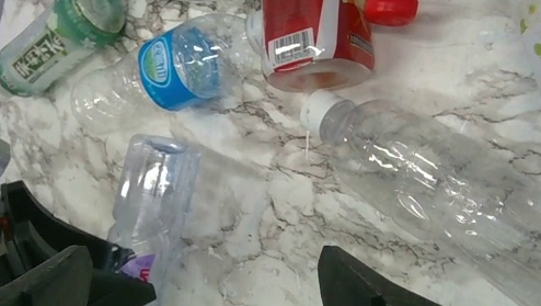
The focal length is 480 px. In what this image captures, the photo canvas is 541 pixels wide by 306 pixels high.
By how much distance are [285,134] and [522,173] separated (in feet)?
0.550

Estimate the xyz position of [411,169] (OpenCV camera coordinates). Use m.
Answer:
(0.094, 0.012, 0.331)

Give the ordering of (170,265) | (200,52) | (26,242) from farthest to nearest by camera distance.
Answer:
(170,265)
(200,52)
(26,242)

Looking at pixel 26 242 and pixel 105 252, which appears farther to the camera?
pixel 105 252

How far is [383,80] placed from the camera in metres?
0.347

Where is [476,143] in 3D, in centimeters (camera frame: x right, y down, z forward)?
(12.8, -0.5, 31.1)

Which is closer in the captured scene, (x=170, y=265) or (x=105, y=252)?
(x=105, y=252)

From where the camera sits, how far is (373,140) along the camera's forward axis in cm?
34.5

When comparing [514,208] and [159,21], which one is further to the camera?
[159,21]

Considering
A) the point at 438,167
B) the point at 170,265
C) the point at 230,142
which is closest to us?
the point at 438,167

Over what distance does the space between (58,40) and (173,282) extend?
0.273 meters

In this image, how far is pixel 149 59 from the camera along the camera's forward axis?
39.2 centimetres

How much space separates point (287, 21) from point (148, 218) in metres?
0.188

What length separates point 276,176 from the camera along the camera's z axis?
388 mm

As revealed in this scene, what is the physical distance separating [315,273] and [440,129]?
0.137 m

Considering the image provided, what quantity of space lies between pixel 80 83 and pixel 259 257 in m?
0.236

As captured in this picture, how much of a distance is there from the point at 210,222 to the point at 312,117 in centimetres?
15.3

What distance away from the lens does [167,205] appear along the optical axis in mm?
391

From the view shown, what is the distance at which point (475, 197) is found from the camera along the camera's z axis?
308mm

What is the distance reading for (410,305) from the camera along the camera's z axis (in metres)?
0.095

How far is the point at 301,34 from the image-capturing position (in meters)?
0.307

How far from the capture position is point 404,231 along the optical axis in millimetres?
330

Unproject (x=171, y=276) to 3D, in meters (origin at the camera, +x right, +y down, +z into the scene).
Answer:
(-0.096, 0.120, 0.444)
